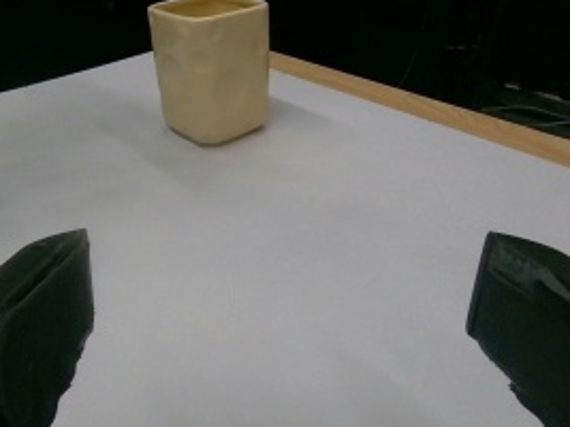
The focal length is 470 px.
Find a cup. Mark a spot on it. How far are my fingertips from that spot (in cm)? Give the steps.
Where the fingertips would meet: at (270, 261), depth ≈ 11.2 cm
Cup: at (210, 26), depth ≈ 35.1 cm
Forward = object depth − fingertip depth = 35.1 − 11.2 = 23.9 cm
Right of the fingertips ≈ -2.7 cm
Down from the fingertips ≈ -16.4 cm
Total distance = √(forward² + right² + down²) = √(23.9² + (-2.7)² + (-16.4)²) = 29.1 cm
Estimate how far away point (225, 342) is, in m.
0.25
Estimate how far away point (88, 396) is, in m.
0.22
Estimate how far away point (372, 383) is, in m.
0.22
